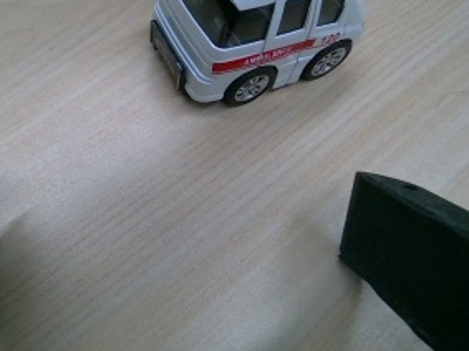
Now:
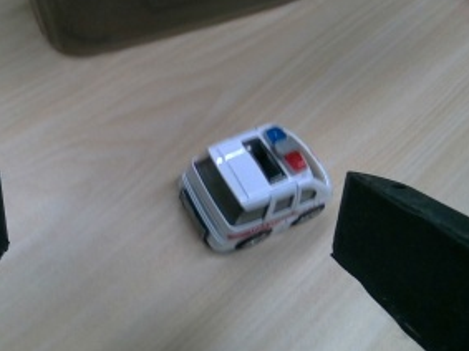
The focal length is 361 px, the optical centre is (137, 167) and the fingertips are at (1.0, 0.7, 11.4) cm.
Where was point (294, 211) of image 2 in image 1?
[308, 38]
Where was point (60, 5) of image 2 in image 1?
out of view
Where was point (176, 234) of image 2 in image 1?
[145, 86]
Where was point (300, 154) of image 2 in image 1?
out of view
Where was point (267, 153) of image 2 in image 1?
out of view
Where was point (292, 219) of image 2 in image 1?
[305, 58]
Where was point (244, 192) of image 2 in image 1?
out of view
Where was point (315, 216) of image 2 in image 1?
[336, 65]
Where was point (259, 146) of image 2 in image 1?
out of view
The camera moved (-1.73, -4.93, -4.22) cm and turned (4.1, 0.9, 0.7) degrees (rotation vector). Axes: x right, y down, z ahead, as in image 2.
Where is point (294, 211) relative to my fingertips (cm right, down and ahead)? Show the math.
Same point in image 1: (308, 38)
Lens distortion: small
Corrected for the turn = (308, 38) rotated by (-4.1, -0.9, -0.7) degrees = (296, 65)
Disparity in y = 65 - 211 = -146 px
Pixels from centre = 65 - 167 = -102 px
Depth = (focal length * move down - pixels from centre * move ahead) / disparity = (361 * (-4.93) - (-102) * (-4.22)) / (-146) = (-1779.73 - 430.44) / (-146) = -2210.17 / (-146) = 15.1 cm
Right of the camera = (x - centre x) * depth / focal length = (294 - 137) * 15.1 / 361 = 6.6 cm
Down from the camera = (y - centre y) * depth / focal length = (211 - 167) * 15.1 / 361 = 1.8 cm
From the fingertips = (right, down, depth) - fingertips = (6.6, 1.8, 15.1) - (1.0, 0.7, 11.4) = (5.6, 1.1, 3.7) cm
Between the fingers? no
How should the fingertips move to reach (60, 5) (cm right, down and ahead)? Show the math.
Same point in image 1: out of view, so can't triangulate
Depth ≈ 20.0 cm
Right of the camera = (x - centre x) * depth / focal length = (60 - 137) * 20.0 / 361 = -4.3 cm
Down from the camera = (y - centre y) * depth / focal length = (5 - 167) * 20.0 / 361 = -9.0 cm
From the fingertips = (right, down, depth) - fingertips = (-4.3, -9.0, 20.0) - (1.0, 0.7, 11.4) = (-5.3, -9.7, 8.6) cm
Between the fingers? no
